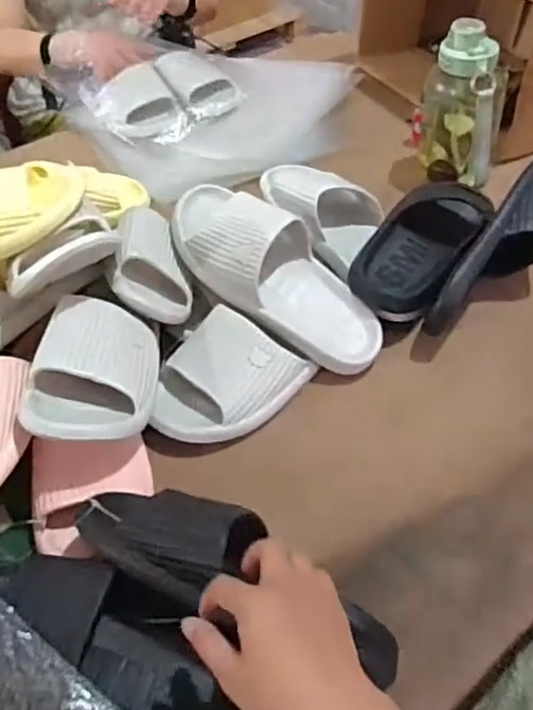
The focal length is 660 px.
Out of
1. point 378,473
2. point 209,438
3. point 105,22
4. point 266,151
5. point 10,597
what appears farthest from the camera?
point 105,22

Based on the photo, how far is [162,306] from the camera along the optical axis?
0.673 metres

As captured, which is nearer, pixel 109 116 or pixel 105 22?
pixel 109 116

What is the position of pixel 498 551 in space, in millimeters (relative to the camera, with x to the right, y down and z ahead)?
(195, 161, 571)

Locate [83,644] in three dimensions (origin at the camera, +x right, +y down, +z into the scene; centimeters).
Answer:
(-12.4, 19.2, 47.5)

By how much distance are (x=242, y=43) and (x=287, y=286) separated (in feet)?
6.245

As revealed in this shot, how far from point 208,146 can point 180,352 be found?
40.2 cm

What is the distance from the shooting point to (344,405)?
2.443 feet

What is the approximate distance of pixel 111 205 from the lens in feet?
2.348

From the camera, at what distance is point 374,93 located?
3.293 ft

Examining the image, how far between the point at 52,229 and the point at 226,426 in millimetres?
249

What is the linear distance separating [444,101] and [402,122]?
16.4 centimetres

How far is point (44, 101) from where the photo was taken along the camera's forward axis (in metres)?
1.268

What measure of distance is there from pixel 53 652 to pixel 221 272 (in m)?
0.366

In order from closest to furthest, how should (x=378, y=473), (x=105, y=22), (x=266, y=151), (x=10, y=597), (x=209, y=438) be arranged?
(x=10, y=597) < (x=209, y=438) < (x=378, y=473) < (x=266, y=151) < (x=105, y=22)

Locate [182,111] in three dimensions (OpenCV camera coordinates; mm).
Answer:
(-128, -374, 963)

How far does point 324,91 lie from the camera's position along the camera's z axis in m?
1.014

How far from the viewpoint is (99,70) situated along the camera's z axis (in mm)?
1029

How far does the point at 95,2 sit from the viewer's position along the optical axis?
3.824ft

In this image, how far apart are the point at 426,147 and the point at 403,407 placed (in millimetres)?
377

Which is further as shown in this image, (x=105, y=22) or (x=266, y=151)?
(x=105, y=22)

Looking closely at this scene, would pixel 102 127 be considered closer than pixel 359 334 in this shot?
No

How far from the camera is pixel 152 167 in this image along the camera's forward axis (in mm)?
933
